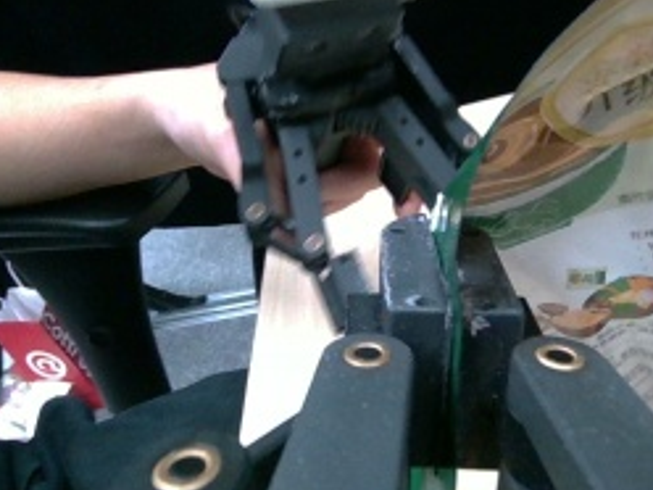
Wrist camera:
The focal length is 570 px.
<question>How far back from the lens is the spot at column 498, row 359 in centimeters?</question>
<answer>8 centimeters</answer>
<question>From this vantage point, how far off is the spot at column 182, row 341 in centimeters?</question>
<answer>132 centimeters</answer>
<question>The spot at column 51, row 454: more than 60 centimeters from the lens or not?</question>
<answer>no</answer>
